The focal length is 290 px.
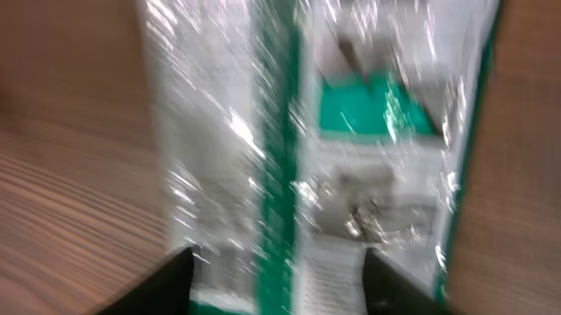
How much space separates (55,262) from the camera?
197 mm

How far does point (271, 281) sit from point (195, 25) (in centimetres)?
12.7

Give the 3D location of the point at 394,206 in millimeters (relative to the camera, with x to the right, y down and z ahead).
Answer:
(48, 20, 117)

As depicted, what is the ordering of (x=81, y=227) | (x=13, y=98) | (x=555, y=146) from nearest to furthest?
(x=555, y=146)
(x=13, y=98)
(x=81, y=227)

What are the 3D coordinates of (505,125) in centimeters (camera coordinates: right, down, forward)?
(7.8, -1.1, 9.6)

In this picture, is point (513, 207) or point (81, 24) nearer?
point (513, 207)

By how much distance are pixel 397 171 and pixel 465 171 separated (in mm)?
24

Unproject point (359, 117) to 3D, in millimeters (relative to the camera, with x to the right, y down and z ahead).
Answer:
(31, -15, 109)

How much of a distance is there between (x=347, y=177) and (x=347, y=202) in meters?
0.012

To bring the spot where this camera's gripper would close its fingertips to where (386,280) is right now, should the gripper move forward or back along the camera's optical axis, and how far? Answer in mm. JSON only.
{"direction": "back", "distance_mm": 25}

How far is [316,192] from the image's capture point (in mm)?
124

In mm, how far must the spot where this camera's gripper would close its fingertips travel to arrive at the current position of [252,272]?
63

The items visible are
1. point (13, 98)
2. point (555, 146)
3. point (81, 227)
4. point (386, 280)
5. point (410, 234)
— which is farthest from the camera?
point (81, 227)

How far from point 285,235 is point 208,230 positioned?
1.65 inches

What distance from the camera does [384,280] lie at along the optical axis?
7.0 cm

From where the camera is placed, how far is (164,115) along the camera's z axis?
132 millimetres

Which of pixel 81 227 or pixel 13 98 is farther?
pixel 81 227

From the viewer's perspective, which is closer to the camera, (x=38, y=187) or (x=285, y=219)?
(x=285, y=219)

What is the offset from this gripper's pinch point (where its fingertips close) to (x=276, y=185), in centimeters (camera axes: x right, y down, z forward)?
(0.0, -2.2, 3.3)

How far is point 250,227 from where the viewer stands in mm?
141

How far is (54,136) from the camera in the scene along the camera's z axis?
157 millimetres

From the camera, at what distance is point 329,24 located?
10.1 centimetres

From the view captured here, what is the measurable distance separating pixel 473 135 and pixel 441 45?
0.034 metres

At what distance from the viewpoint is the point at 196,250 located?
15.6 centimetres

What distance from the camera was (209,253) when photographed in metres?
0.154

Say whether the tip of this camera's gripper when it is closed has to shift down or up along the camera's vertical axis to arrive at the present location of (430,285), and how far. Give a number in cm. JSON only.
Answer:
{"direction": "down", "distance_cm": 2.2}
